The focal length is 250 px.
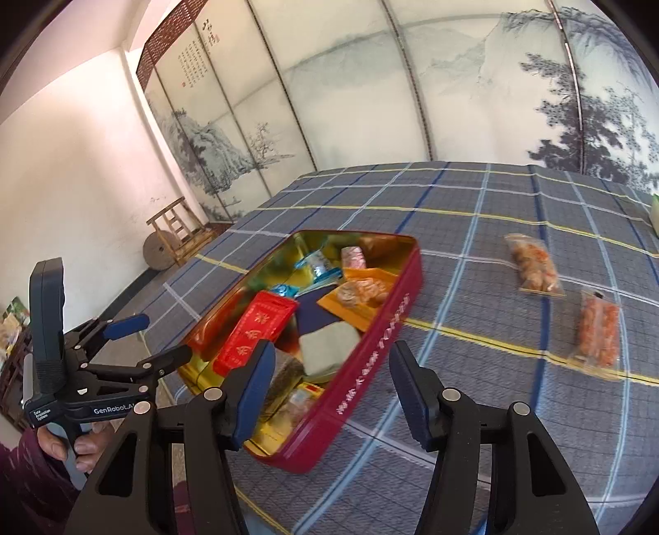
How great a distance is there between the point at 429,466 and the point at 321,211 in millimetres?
469

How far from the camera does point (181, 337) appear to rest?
1.054ft

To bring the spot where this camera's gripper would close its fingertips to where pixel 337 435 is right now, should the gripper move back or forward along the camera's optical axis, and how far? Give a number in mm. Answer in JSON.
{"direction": "forward", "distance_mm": 36}

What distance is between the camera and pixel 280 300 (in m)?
0.268

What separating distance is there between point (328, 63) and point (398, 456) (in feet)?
3.211

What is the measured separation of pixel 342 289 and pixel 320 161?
0.868 metres

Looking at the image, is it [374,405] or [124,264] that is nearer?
[374,405]

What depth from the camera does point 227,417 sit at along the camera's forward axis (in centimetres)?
6.2

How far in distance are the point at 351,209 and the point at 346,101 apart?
0.534 meters

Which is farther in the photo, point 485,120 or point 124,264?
point 124,264

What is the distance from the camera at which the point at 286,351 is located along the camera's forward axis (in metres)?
0.249

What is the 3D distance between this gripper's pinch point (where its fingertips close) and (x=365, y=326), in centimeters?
9.5

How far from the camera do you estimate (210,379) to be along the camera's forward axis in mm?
246

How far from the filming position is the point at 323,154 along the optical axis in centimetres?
92.7

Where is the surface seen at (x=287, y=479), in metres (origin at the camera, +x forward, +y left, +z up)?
(0.144, 0.032, -0.150)

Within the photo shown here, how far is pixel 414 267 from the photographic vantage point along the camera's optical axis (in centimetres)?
22.7

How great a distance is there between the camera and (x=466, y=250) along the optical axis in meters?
0.276

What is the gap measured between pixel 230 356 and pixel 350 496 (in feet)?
0.584

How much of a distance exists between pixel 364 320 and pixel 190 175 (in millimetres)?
2061

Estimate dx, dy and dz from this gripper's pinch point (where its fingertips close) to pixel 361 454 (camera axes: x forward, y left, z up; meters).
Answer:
(0.019, -0.021, -0.088)

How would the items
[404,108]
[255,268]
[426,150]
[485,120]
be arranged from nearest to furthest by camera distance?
[255,268] < [485,120] < [404,108] < [426,150]

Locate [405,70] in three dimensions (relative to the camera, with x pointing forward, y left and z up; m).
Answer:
(0.532, -0.219, 0.611)

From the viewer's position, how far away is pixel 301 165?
3.425ft

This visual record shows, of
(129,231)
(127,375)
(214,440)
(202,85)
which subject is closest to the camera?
(214,440)

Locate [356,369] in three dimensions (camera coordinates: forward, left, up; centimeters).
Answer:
(16.6, -1.8, -6.2)

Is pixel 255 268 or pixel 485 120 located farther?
pixel 485 120

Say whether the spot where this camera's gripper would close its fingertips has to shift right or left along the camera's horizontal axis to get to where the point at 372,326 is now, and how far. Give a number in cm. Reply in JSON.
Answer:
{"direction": "right", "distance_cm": 2.8}
